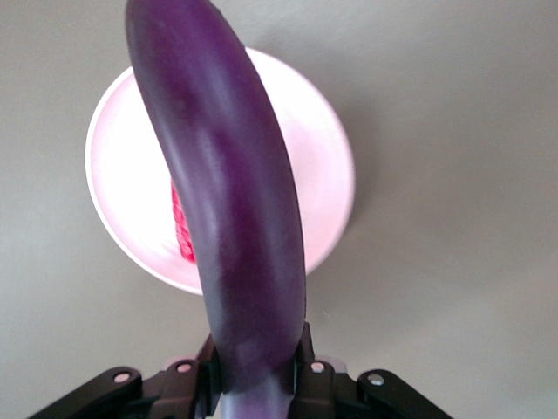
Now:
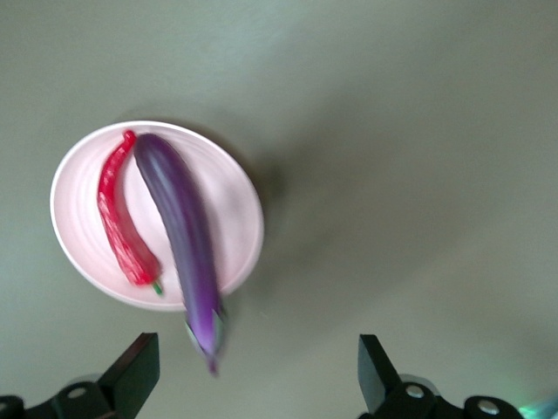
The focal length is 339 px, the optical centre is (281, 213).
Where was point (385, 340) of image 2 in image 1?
[473, 361]
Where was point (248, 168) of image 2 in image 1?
[340, 124]
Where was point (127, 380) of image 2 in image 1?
on the gripper
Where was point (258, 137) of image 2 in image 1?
[361, 83]
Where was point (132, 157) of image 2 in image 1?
hidden
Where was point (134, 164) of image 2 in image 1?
hidden
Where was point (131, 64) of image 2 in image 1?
out of view
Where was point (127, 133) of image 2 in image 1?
hidden
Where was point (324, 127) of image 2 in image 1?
[452, 74]
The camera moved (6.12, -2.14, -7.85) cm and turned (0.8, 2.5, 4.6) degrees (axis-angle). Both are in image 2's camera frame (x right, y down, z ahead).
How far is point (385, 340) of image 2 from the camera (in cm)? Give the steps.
Match in image 1: (473, 361)
Lens distortion: small
With the camera's turn undone = (473, 361) rotated by (-0.8, -2.5, -4.6) degrees = (466, 348)
Disparity in x = 466 - 385 = 81 px
Pixels from centre = 466 - 281 = 185 px
Depth = (focal length * move right - pixels from centre * move ahead) / disparity = (339 * 6.12 - 185 * (-7.85)) / 81 = (2074.68 - (-1452.25)) / 81 = 3526.93 / 81 = 43.5 cm
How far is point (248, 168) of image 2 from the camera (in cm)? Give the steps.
Match in image 1: (340, 124)
Lens distortion: small
With the camera's turn undone = (340, 124) rotated by (-0.8, -2.5, -4.6) degrees = (318, 126)
Disparity in x = 318 - 248 = 70 px
Pixels from centre = 318 - 281 = 37 px
Depth = (focal length * move right - pixels from centre * move ahead) / disparity = (339 * 6.12 - 37 * (-7.85)) / 70 = (2074.68 - (-290.45)) / 70 = 2365.13 / 70 = 33.8 cm
